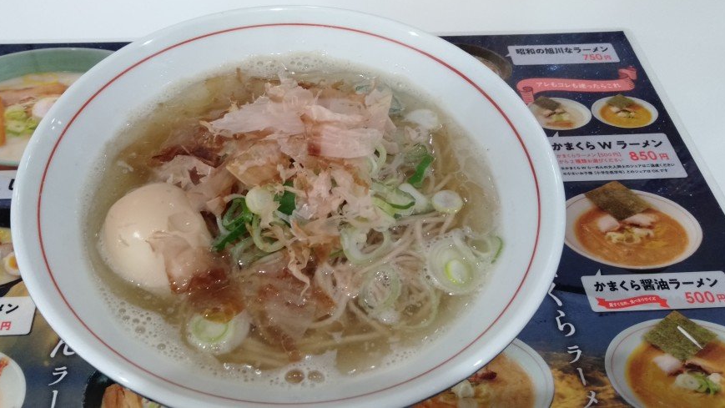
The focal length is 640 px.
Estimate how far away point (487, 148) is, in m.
0.276
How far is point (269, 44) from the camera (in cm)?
31.6
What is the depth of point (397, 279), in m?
0.258
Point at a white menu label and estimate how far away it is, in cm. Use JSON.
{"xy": [659, 292], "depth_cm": 28.1}
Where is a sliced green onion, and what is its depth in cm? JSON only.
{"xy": [218, 334], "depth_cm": 23.9}
